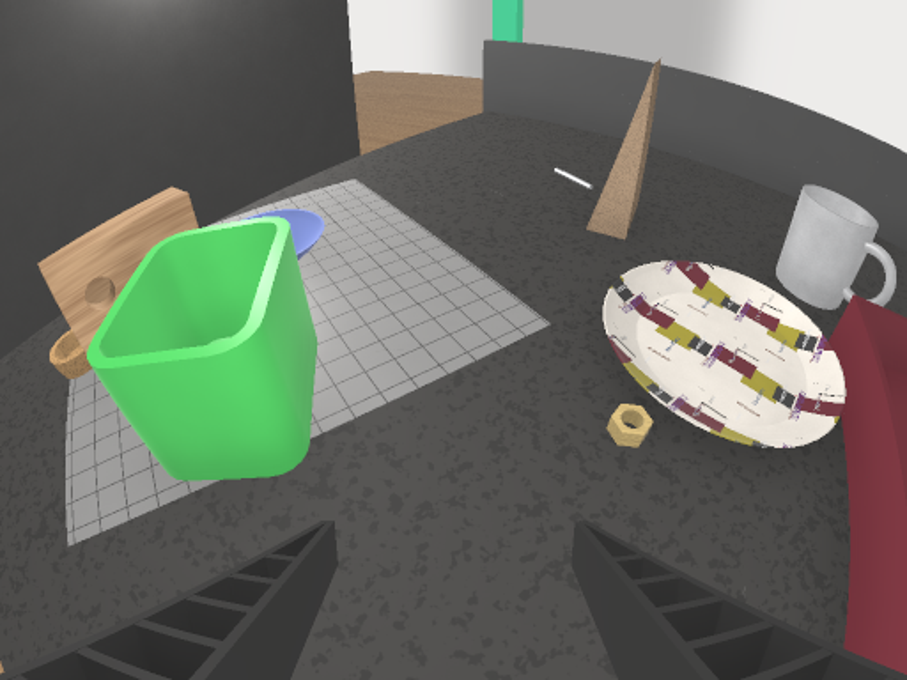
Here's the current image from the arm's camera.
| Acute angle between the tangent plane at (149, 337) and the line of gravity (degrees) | 0 |
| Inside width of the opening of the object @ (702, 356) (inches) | 6.8 |
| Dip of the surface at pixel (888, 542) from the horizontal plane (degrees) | 90 |
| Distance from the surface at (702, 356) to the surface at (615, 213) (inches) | 6.2 |
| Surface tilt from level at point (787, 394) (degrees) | 0 |
